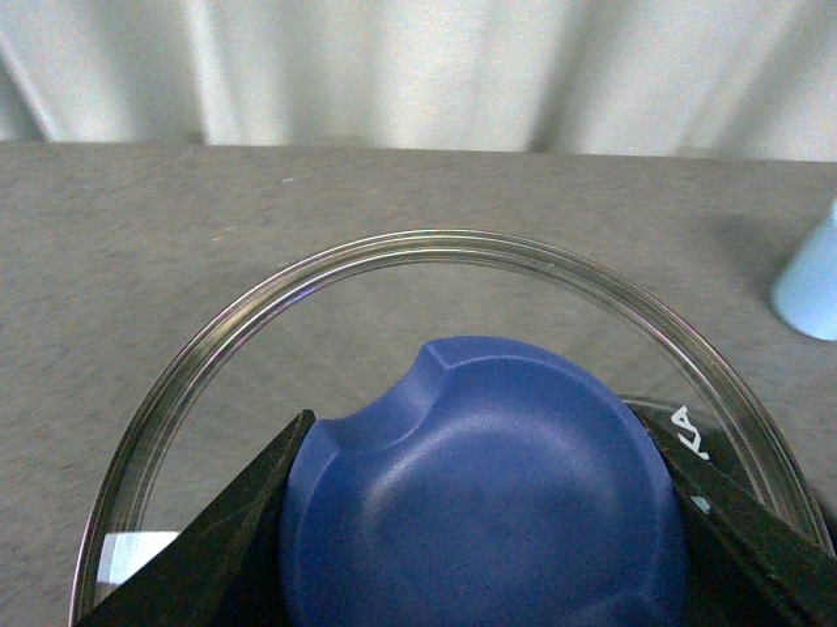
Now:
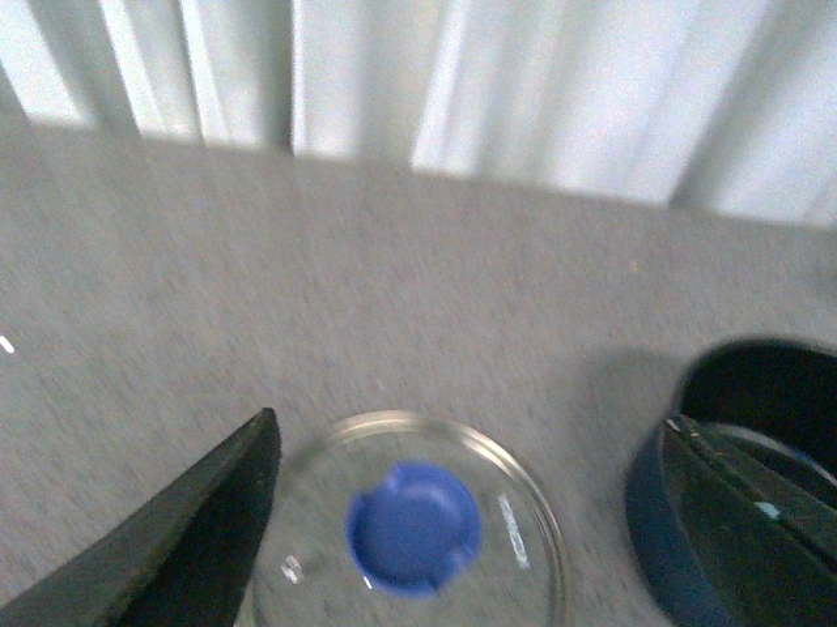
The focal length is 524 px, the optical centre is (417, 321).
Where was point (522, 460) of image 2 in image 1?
hidden
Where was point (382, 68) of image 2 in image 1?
[121, 22]
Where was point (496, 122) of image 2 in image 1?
[295, 77]
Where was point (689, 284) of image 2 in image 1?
hidden
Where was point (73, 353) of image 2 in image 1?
out of view
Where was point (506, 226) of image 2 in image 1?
[324, 213]
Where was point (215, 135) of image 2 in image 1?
out of view
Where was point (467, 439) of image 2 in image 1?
hidden
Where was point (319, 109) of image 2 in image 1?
[54, 84]
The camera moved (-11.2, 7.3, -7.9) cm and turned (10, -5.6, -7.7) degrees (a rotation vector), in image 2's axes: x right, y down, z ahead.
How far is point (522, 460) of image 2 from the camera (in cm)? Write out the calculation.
In image 1: hidden, so can't triangulate
Depth ≈ 32.0 cm
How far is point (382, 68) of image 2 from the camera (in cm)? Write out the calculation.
In image 1: (121, 22)
Lens distortion: small
Corrected for the turn = (121, 22) rotated by (-10, 5.6, 7.7) degrees = (237, 114)
Parallax in x = 237 - 382 = -145 px
Pixels from centre = 237 - 417 = -180 px
Depth = (focal length * move right - pixels from centre * move ahead) / parallax = (524 * (-11.2) - (-180) * (-7.9)) / (-145) = (-5868.8 - 1422) / (-145) = -7290.8 / (-145) = 50.3 cm
